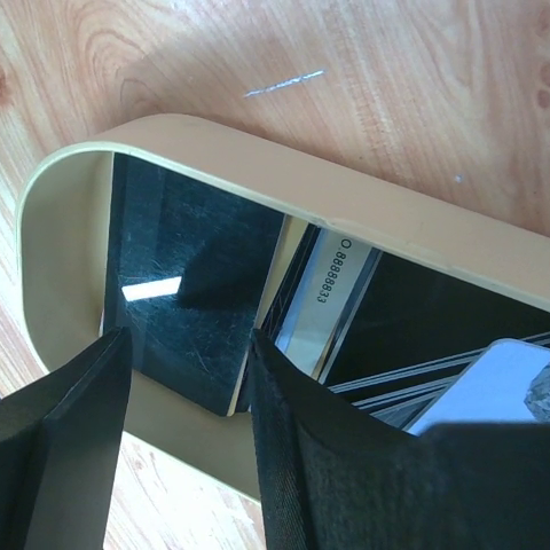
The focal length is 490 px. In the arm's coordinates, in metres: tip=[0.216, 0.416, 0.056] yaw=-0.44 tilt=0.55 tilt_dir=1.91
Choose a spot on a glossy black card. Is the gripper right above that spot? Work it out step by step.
Glossy black card: at (182, 252)
Where the gripper would land: (201, 318)
Gap right in the picture ~ -0.005 m
Gap up in the picture ~ 0.023 m
Picture right, in the arm's axes = (cos(yaw), sin(yaw)) = (cos(-0.44), sin(-0.44)) = (0.905, -0.426)
Picture up, in the arm's axes = (-sin(yaw), cos(yaw)) = (0.426, 0.905)
Move = gap right * picture right + gap up * picture up = -0.005 * (0.905, -0.426) + 0.023 * (0.426, 0.905) = (0.005, 0.023) m
Goal = tip + move = (0.216, 0.416) + (0.005, 0.023) = (0.221, 0.439) m
Distance to move = sqrt(0.005**2 + 0.023**2) = 0.024 m
Lined up (within 0.02 m)? 0.024 >= 0.02, so no
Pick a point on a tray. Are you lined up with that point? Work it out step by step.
Tray: at (411, 224)
Where the gripper would land: (201, 318)
Gap right in the picture ~ 0.057 m
Gap up in the picture ~ 0.044 m
Picture right, in the arm's axes = (cos(yaw), sin(yaw)) = (cos(-0.44), sin(-0.44)) = (0.905, -0.426)
Picture up, in the arm's axes = (-sin(yaw), cos(yaw)) = (0.426, 0.905)
Move = gap right * picture right + gap up * picture up = 0.057 * (0.905, -0.426) + 0.044 * (0.426, 0.905) = (0.070, 0.016) m
Goal = tip + move = (0.216, 0.416) + (0.070, 0.016) = (0.286, 0.432) m
Distance to move = sqrt(0.070**2 + 0.016**2) = 0.072 m
Lined up (within 0.02 m)? 0.072 >= 0.02, so no
